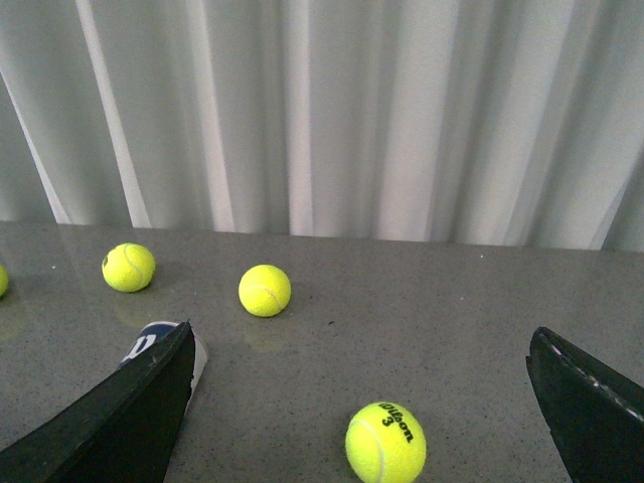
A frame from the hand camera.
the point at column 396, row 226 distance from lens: 0.732 m
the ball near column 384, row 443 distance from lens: 0.319 m
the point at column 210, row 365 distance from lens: 0.460 m
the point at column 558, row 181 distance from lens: 0.690 m
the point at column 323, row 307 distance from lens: 0.556 m
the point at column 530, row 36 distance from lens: 0.561 m
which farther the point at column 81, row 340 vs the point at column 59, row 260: The point at column 59, row 260
